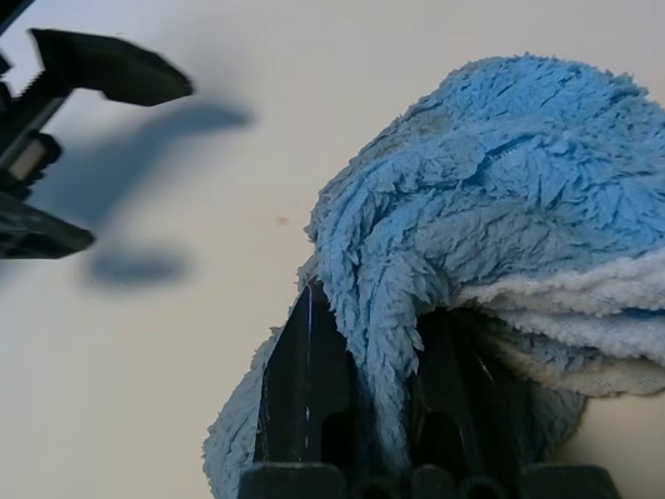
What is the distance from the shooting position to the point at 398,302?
87 mm

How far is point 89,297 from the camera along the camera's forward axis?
0.233m

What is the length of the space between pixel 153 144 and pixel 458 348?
0.225 m

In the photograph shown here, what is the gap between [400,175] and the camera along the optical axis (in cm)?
9.7

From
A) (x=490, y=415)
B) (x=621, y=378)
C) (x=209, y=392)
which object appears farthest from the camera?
(x=209, y=392)

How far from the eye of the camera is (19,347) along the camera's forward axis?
242mm

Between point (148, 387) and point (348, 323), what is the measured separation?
0.123 meters

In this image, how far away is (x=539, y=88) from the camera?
0.102 m

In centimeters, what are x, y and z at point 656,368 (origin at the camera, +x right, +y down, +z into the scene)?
(7.0, 2.5, 10.5)

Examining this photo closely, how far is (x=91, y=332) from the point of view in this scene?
219 mm

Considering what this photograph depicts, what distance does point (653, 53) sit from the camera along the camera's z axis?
0.141 m

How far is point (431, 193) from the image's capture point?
3.76 inches

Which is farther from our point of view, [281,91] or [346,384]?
[281,91]

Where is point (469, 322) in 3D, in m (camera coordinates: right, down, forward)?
(0.031, 0.016, 0.110)

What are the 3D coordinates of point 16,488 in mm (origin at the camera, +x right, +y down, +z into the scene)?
(-127, 96, 193)

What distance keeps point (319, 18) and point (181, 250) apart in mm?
136

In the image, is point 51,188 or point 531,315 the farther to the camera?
point 51,188

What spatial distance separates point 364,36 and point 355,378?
0.586ft

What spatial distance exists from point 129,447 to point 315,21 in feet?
0.686

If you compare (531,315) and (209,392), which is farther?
(209,392)

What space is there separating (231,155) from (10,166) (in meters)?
0.094

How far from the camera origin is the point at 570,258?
9.2 centimetres

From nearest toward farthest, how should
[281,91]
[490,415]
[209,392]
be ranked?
[490,415] < [209,392] < [281,91]
